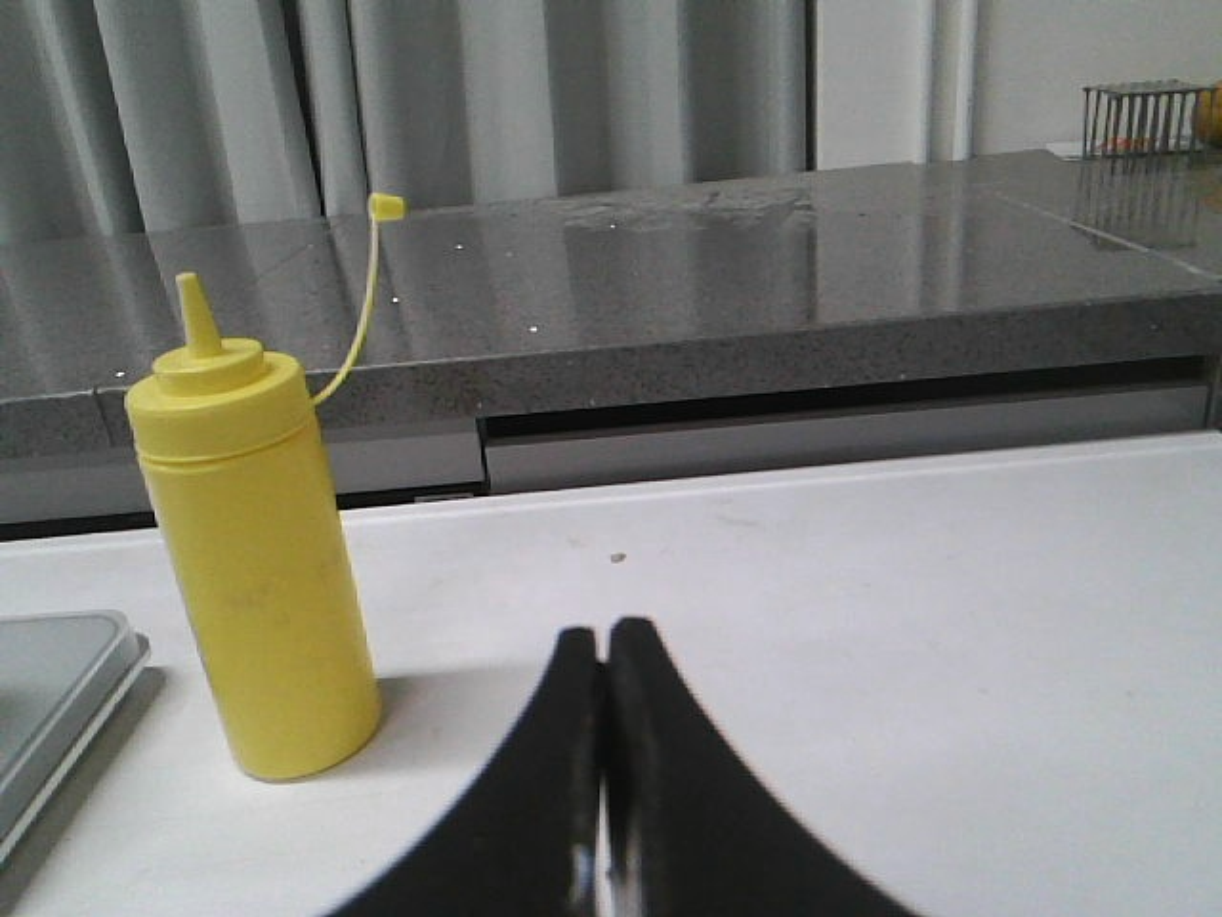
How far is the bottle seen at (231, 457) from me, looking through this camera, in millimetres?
331 millimeters
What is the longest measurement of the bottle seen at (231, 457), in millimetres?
203 millimeters
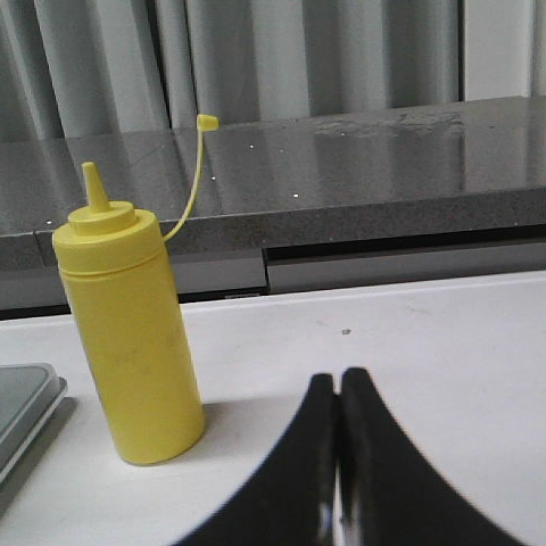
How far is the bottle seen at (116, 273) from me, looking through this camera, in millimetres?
331 millimeters
